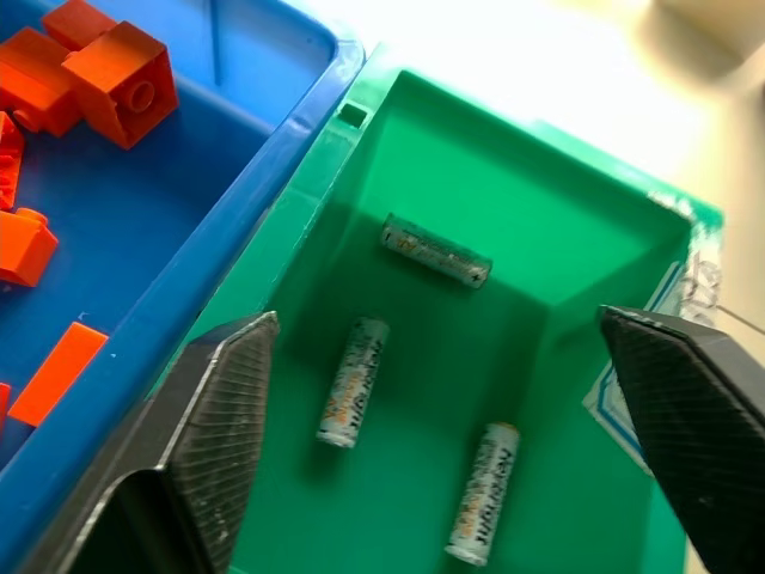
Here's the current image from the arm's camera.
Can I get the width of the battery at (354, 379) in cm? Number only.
1.5
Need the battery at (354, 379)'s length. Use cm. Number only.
5.2
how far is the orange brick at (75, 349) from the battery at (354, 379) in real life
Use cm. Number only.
9.5
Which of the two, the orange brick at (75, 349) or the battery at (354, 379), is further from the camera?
battery
